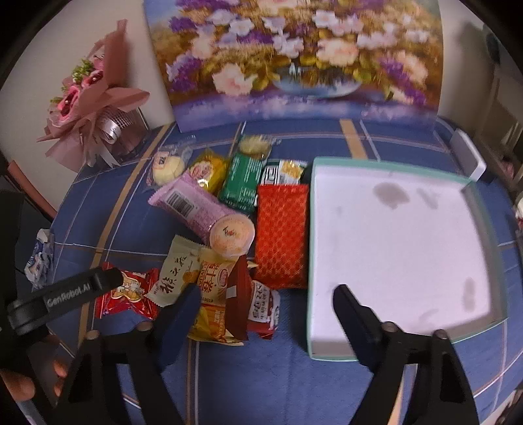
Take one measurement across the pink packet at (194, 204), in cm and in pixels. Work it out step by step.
Physical size ~ 4.4 cm
Edges: (181, 221), (206, 191)
Size in the image = sqrt((206 - 181)**2 + (221 - 191)**2) = 39 px
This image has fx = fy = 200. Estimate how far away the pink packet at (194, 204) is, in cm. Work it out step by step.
Distance from the camera = focal length * physical size / size in the image = 200 * 4.4 / 39 = 22.6 cm
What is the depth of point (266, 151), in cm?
28.5
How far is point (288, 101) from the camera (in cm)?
32.9
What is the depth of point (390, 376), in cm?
4.3
